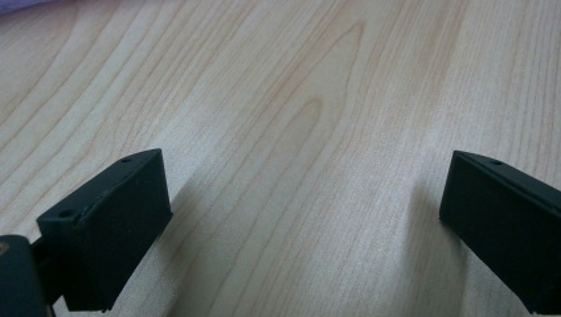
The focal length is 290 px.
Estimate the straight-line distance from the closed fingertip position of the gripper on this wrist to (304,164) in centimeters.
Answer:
1.1

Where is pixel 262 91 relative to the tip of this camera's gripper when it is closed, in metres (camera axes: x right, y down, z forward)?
(-0.017, -0.035, 0.004)

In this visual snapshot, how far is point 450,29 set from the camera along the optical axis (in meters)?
0.132

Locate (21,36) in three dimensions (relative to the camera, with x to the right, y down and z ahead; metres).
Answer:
(-0.118, -0.056, 0.130)

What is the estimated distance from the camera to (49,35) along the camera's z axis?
0.428ft

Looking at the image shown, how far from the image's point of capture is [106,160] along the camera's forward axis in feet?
0.343

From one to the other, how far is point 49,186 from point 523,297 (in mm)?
141

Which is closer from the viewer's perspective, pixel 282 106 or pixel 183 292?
pixel 183 292

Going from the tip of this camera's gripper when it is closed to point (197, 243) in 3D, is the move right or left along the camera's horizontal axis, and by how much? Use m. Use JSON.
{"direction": "left", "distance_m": 0.036}

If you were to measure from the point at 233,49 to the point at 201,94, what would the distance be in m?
0.027

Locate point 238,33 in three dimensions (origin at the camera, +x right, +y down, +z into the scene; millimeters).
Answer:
(-19, -57, 131)

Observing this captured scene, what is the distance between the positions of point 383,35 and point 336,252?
0.100m

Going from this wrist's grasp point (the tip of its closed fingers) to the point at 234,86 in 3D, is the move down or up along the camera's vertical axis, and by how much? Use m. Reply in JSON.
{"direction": "up", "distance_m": 0.037}

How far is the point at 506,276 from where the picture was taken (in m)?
0.065

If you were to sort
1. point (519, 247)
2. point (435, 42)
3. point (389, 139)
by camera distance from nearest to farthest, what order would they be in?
point (519, 247) → point (389, 139) → point (435, 42)

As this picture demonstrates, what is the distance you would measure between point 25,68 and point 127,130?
5.9 cm

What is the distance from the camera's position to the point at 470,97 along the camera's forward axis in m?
0.117

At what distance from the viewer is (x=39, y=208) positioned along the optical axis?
97 mm

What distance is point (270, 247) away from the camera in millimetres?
92

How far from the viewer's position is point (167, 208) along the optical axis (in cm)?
9.2

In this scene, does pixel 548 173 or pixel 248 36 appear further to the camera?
pixel 248 36

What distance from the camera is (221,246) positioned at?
0.092 metres

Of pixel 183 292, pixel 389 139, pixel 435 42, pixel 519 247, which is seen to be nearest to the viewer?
pixel 519 247

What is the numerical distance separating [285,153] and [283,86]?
3.1 cm

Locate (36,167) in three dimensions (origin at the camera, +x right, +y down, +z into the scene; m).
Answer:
(-0.089, 0.003, 0.103)

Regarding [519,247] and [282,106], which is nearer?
[519,247]

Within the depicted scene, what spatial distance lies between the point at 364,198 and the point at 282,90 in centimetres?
5.4
